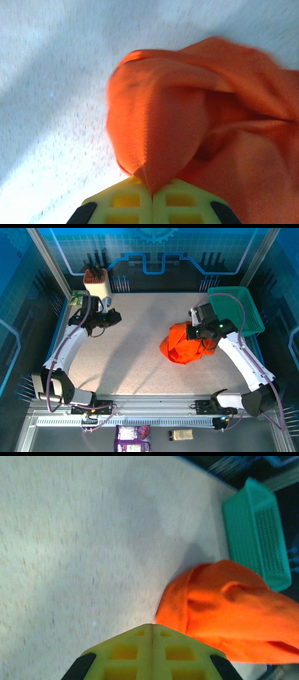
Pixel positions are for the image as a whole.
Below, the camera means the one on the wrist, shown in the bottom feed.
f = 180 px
Point (188, 522) and the t-shirt at pixel (228, 610): distance? [millimetres] Just the number.

274

From the camera, how far is the t-shirt at pixel (228, 610)? [millimetres] Just the number.

315

distance from camera to point (24, 516)? [millimetres] Just the number.

261

From the camera's point of view, is point (190, 560) more than 260 mm away? (yes/no)

yes

How far into the scene is point (115, 548), counting from the camera? [millimetres] Just the number.

347

Does point (131, 555) lie beyond 800 mm of the camera? (yes/no)

no

How distant is point (49, 466) from point (101, 576)? [millimetres] Just the number.

200

Which of these is closer to the viewer: point (188, 522) or point (49, 466)?

point (49, 466)

